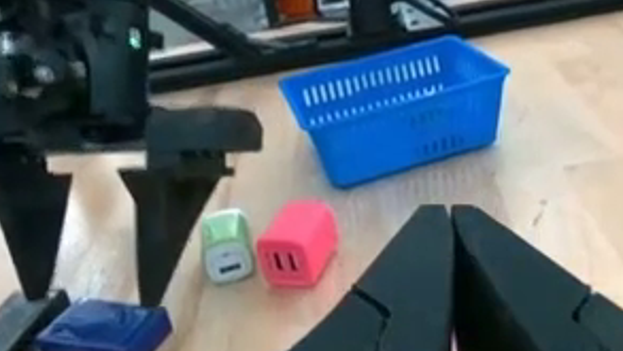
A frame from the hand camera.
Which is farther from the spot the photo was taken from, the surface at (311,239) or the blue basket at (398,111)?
blue basket at (398,111)
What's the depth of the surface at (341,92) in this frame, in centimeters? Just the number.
55.7
